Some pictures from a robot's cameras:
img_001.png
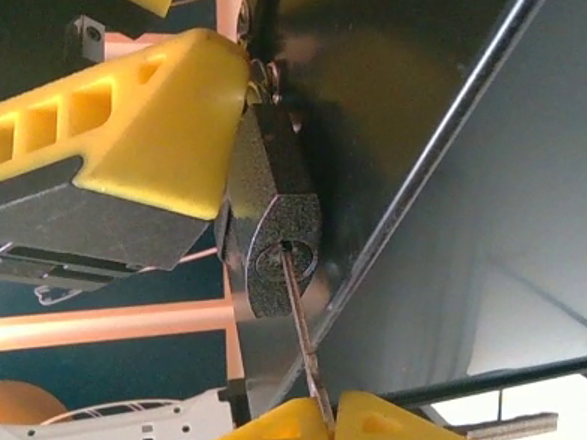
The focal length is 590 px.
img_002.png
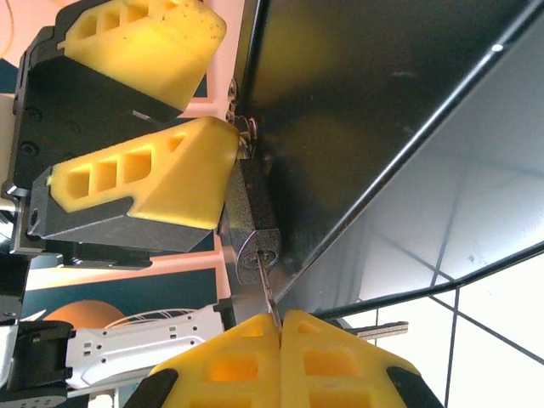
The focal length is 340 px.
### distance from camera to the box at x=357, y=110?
6.1 cm

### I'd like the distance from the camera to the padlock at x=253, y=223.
9.4 cm

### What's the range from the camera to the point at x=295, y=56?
8.2 cm

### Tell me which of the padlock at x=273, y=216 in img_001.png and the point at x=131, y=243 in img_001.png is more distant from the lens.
the point at x=131, y=243 in img_001.png

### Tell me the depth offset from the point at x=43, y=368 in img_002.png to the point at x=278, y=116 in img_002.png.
-29.9 cm

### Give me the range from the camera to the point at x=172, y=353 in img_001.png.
80.9 cm

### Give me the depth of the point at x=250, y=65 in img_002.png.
11.5 cm

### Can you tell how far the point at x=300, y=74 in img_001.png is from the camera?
11.7 cm

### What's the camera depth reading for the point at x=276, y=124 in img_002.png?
9.8 cm

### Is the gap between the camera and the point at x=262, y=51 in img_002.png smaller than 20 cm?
yes

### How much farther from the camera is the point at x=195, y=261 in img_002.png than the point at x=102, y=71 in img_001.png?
66.8 cm

